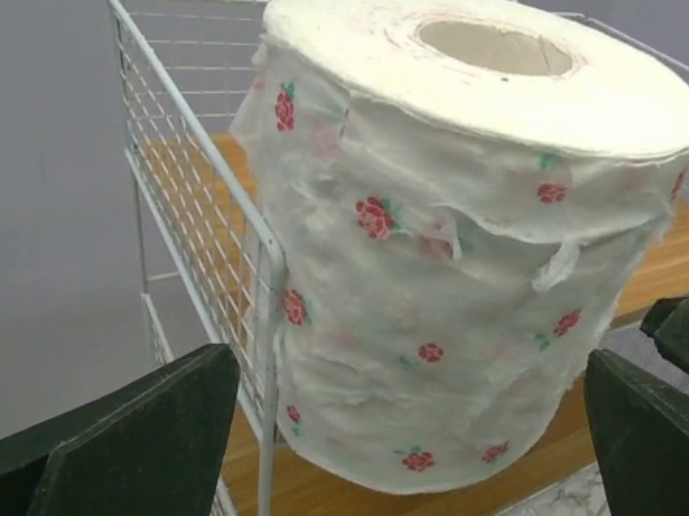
> What's the camera's distance to the white roll at (472, 160)?
11.6 cm.
> Give an estimate of the overall length of the white roll at (472, 160).
I'd say 15.1 cm.
> Width across the white roll at (472, 160), please.
I'd put it at 9.6 cm.
